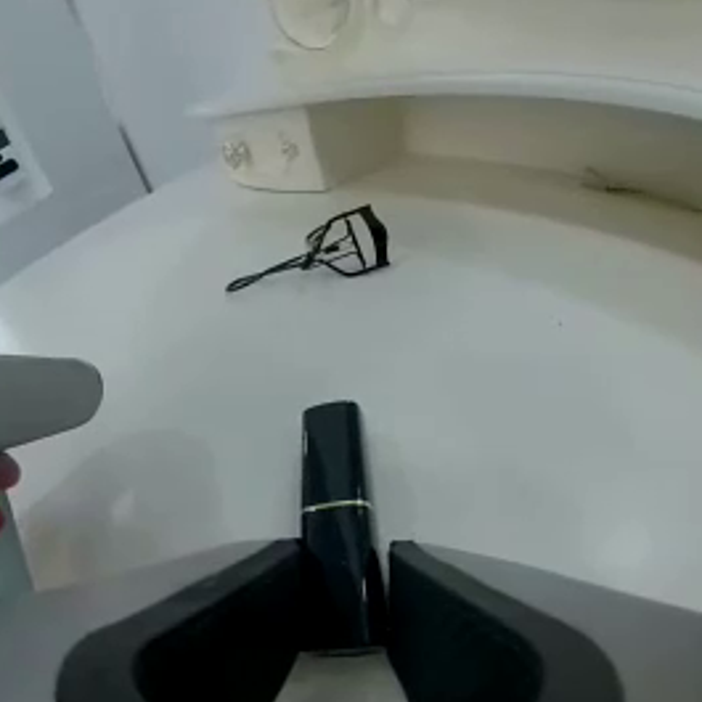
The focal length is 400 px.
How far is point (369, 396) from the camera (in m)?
0.157
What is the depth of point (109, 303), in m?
0.273
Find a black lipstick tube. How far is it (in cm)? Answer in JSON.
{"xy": [337, 515], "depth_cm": 11.4}
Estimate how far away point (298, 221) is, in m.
0.296
